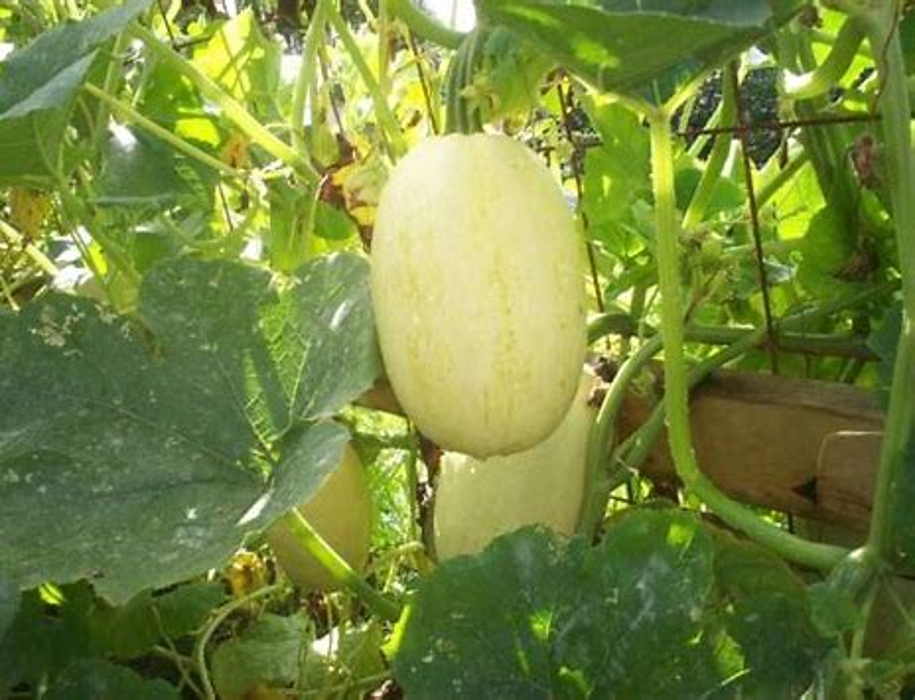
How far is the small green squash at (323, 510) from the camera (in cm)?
114.5
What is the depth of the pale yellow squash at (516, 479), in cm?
108.0
